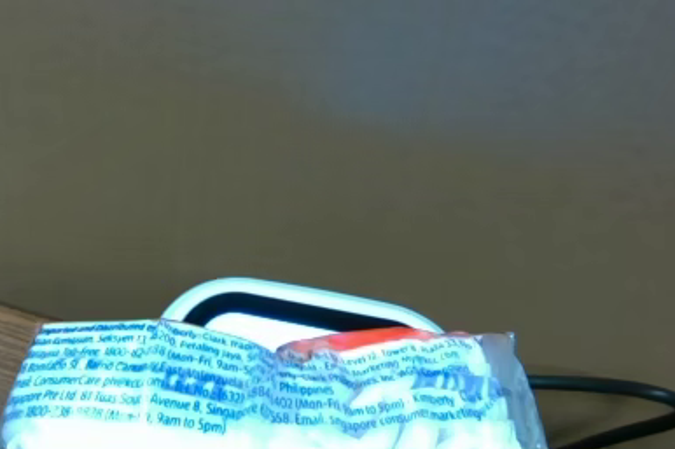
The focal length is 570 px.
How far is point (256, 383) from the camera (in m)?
0.07
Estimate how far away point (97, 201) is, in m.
0.25
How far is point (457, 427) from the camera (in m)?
0.06
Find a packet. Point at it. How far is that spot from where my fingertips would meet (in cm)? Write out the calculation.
Where the fingertips would meet: pixel (266, 408), depth ≈ 9.5 cm
Packet: pixel (170, 421), depth ≈ 6.3 cm
Ahead = object depth - fingertip depth = 6.3 - 9.5 = -3.2 cm
Right of the fingertips ≈ -1.1 cm
Down from the fingertips ≈ -1.0 cm
Distance = √(ahead² + right² + down²) = √((-3.2)² + (-1.1)² + (-1.0)²) = 3.5 cm
